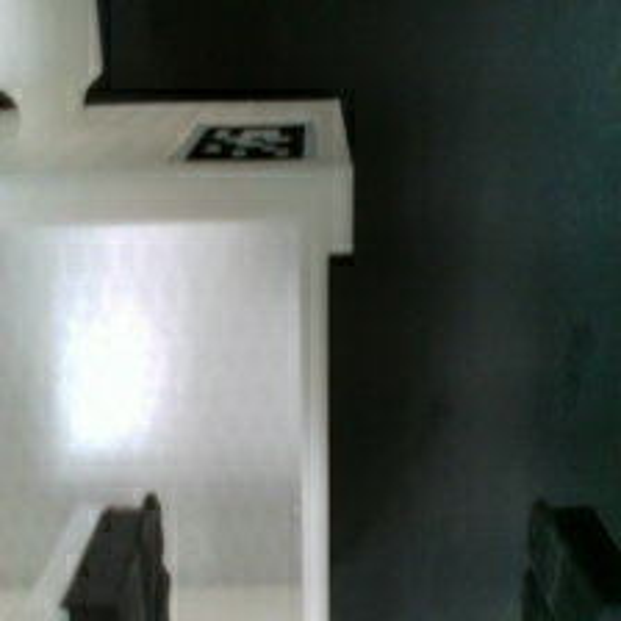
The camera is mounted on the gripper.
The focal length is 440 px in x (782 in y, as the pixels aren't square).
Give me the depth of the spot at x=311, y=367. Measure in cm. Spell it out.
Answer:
Seven centimetres.
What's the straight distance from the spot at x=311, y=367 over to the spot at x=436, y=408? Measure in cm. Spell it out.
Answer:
Six centimetres.
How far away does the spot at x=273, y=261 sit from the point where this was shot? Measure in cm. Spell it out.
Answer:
Eleven centimetres.
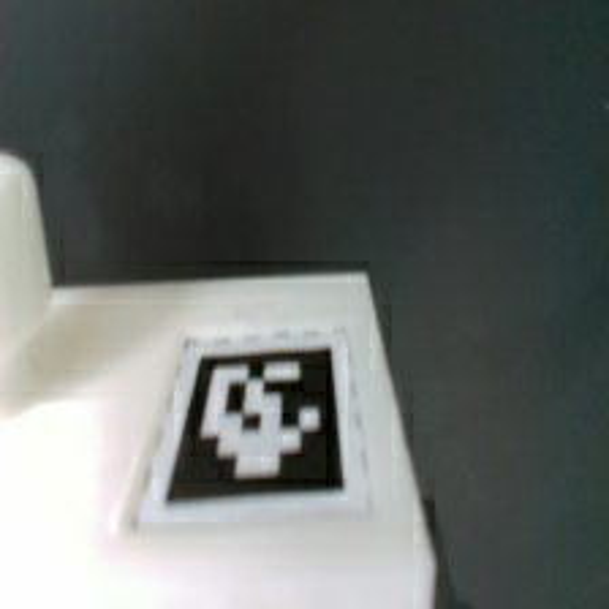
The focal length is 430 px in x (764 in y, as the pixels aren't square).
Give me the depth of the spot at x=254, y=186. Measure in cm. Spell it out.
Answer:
Fourteen centimetres.
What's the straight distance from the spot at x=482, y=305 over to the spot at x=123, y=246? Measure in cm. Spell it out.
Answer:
Twelve centimetres.
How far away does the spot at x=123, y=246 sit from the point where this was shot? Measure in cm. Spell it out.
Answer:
Fourteen centimetres.
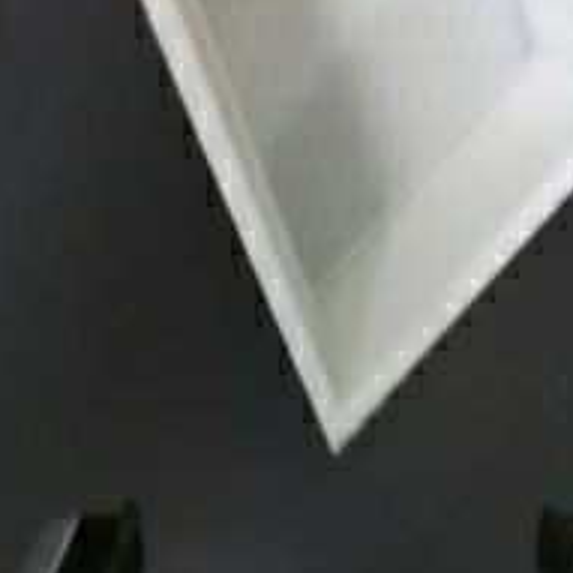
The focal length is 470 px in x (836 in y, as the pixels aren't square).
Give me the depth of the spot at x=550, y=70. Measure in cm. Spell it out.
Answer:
Thirteen centimetres.
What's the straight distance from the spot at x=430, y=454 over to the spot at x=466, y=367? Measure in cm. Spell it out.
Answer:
Two centimetres.
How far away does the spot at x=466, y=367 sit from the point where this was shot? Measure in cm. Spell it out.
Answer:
Sixteen centimetres.
